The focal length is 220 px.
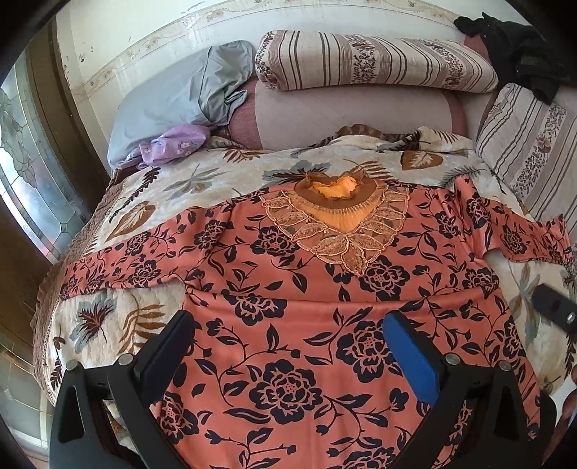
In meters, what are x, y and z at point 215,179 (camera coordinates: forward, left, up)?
(0.502, 0.176, 0.165)

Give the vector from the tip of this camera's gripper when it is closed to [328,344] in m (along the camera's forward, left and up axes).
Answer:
(0.088, -0.044, -0.070)

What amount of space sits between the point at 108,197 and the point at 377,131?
0.86 m

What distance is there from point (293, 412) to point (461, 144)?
75.3 cm

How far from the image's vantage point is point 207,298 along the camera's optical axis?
26.4 cm

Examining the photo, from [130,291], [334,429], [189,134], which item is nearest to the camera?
[334,429]

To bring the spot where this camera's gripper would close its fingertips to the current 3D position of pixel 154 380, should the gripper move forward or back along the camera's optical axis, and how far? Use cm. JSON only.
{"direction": "back", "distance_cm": 6.9}

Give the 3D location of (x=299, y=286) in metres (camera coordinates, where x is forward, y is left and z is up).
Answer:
(0.279, -0.014, -0.051)

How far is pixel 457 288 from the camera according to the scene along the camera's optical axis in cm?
23.4

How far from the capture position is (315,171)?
18.29 inches

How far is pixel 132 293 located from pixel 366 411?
380 millimetres

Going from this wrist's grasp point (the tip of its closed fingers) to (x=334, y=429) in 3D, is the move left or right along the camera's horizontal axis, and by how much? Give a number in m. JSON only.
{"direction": "right", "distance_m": 0.045}

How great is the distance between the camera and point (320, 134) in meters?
0.55

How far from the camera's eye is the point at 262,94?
0.52 metres

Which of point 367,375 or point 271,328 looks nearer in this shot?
point 367,375

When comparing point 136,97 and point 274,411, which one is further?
point 136,97

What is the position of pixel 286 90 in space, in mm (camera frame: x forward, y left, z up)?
(486, 3, 421)

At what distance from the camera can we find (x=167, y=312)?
0.28m

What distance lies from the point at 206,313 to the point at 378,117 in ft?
2.01

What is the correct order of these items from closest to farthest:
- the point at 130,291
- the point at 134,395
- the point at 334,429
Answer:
the point at 134,395 < the point at 334,429 < the point at 130,291

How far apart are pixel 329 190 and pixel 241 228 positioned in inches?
6.84

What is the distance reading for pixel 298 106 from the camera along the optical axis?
0.52m

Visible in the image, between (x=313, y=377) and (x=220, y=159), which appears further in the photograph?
(x=220, y=159)

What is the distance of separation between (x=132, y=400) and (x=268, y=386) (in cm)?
18.7

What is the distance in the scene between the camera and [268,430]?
0.17 m

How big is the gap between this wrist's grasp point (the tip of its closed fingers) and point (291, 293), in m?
0.15

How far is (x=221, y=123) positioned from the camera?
581mm
